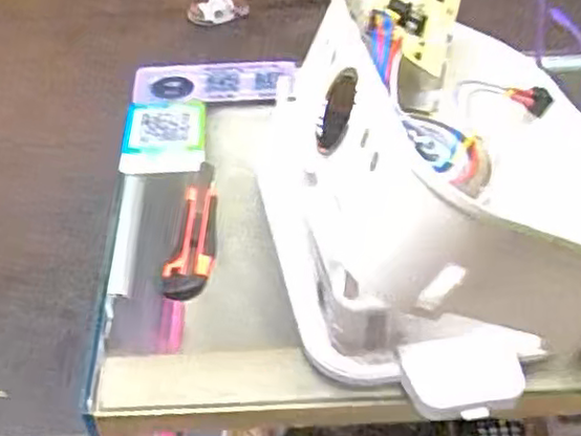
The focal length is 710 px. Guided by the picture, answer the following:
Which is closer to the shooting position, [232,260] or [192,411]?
[192,411]

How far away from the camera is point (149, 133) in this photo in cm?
78.9

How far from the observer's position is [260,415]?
0.550 m

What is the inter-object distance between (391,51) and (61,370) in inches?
56.22

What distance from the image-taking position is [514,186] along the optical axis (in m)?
0.688

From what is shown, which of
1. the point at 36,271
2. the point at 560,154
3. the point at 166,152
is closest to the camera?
the point at 560,154

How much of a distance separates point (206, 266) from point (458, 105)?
11.16 inches

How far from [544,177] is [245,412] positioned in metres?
0.358

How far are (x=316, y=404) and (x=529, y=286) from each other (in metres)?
0.185

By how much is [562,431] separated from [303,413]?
28.7cm

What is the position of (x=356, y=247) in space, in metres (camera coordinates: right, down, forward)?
(0.046, 0.021, 0.505)

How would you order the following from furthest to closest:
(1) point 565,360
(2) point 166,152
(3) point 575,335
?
(2) point 166,152
(1) point 565,360
(3) point 575,335

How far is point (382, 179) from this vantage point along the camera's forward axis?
473 millimetres

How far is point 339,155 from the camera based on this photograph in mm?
541

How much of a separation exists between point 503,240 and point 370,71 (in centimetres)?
16.1

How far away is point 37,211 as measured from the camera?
2155 mm

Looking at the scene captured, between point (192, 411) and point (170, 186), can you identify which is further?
point (170, 186)

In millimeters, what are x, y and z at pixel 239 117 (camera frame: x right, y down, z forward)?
(-61, -119, 838)

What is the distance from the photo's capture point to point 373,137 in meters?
0.496

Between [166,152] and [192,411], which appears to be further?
[166,152]

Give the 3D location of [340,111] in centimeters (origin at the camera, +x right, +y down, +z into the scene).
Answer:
(3.7, -8.1, 54.1)

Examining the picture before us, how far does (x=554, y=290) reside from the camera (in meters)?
0.475

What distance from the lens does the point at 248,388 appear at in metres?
0.552
